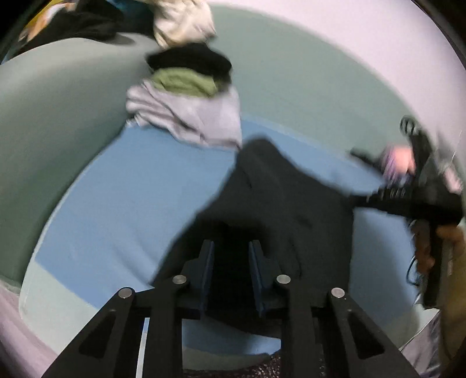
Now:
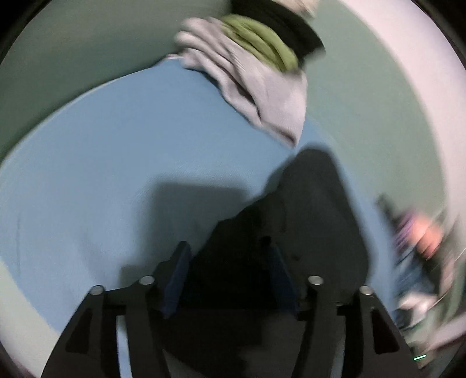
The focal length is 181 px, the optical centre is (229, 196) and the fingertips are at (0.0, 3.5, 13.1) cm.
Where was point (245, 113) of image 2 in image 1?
[194, 143]
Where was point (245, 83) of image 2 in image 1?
[184, 121]
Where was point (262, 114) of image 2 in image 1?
[205, 137]
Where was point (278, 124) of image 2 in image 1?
[220, 138]
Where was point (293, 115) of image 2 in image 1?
[228, 126]
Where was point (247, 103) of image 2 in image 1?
[192, 134]
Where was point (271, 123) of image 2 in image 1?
[214, 140]
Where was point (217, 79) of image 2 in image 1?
[165, 127]
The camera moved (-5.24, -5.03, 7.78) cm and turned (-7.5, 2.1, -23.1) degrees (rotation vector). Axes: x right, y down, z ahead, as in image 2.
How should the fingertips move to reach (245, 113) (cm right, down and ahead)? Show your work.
Same point in image 1: (194, 143)
Lens distortion: too large to triangulate
Depth ≈ 25.7 cm
Right of the camera ≈ 2.4 cm
Down from the camera ≈ -12.7 cm
Offset = (right, down, depth) − fingertips = (2.4, -12.7, 25.7) − (0.0, 3.5, 13.1) = (2.4, -16.2, 12.6) cm
Between the fingers? no
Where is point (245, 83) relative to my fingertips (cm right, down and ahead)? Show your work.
Same point in image 1: (184, 121)
Lens distortion: too large to triangulate
Depth ≈ 23.9 cm
Right of the camera ≈ 2.4 cm
Down from the camera ≈ -17.3 cm
Offset = (right, down, depth) − fingertips = (2.4, -17.3, 23.9) − (0.0, 3.5, 13.1) = (2.4, -20.8, 10.8) cm
Between the fingers? no
